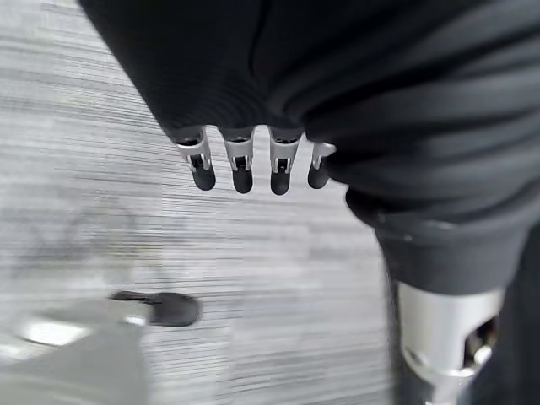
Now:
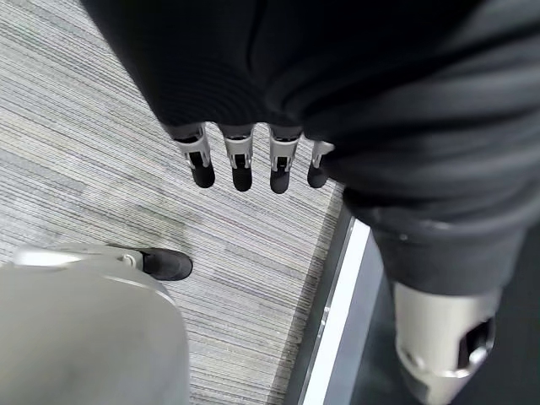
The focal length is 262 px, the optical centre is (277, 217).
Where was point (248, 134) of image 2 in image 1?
on the gripper
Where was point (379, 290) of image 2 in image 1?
hidden
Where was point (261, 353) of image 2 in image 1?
[358, 305]
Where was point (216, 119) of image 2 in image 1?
on the gripper
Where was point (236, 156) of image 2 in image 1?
on the gripper
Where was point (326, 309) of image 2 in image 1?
hidden
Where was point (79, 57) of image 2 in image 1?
hidden
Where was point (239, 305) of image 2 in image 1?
[330, 272]
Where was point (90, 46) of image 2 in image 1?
hidden
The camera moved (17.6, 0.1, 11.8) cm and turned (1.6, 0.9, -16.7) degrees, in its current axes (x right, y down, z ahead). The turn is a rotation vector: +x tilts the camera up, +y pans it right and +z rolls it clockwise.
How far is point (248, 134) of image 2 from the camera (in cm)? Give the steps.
In image 1: it moves with the camera, so can't triangulate
Estimated depth ≈ 14.7 cm
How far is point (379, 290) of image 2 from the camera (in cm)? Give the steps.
In image 1: hidden, so can't triangulate
Estimated depth ≈ 60.9 cm
